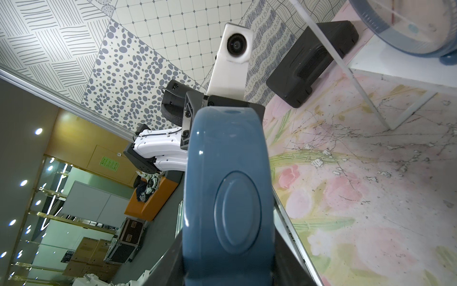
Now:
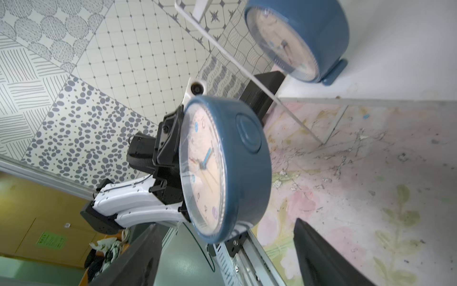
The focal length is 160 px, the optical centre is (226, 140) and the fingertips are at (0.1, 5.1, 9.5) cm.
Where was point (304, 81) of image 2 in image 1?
[405, 52]
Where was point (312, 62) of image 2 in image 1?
[440, 27]
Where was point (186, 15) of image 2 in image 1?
out of view
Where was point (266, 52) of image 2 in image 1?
[352, 1]
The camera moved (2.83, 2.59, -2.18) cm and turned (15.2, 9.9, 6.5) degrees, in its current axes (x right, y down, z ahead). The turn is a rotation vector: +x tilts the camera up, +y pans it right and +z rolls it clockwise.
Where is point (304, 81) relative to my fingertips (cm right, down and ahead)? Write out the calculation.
Same point in image 1: (405, 52)
Lens distortion: small, but non-square pixels can throw off triangulation
Depth ~ 22.5 cm
Right of the camera ~ 10.9 cm
Down from the camera ~ -7.7 cm
Offset = (right, down, depth) - fingertips = (10.9, -7.7, 22.5) - (0.1, 5.1, 9.5) = (10.8, -12.8, 13.0) cm
Between the fingers? no
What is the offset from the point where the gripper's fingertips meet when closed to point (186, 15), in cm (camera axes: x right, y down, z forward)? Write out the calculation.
Same point in image 1: out of view, so can't triangulate
Depth ~ 21.0 cm
Right of the camera ~ -5.3 cm
Down from the camera ~ -15.3 cm
Offset = (right, down, depth) - fingertips = (-5.3, -15.3, 21.0) - (0.1, 5.1, 9.5) = (-5.4, -20.4, 11.5) cm
Between the fingers? no
